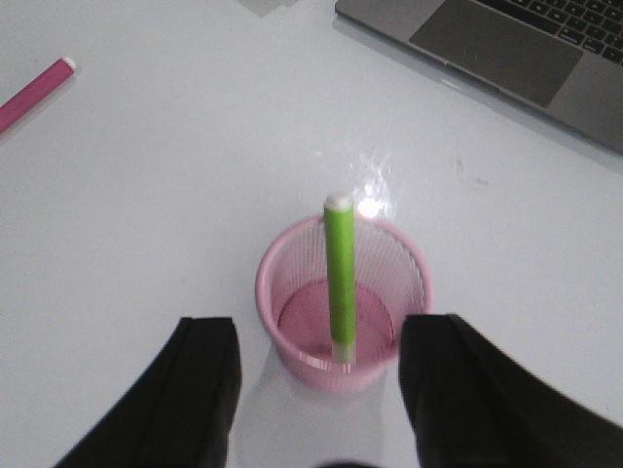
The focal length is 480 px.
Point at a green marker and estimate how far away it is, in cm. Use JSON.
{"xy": [338, 205], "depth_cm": 23.4}
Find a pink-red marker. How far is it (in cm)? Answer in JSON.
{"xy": [35, 92], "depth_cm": 41.0}
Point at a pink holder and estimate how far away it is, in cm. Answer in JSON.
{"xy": [392, 275], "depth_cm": 27.1}
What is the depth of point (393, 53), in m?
0.448
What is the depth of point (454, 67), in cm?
43.0
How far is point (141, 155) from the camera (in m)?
0.393
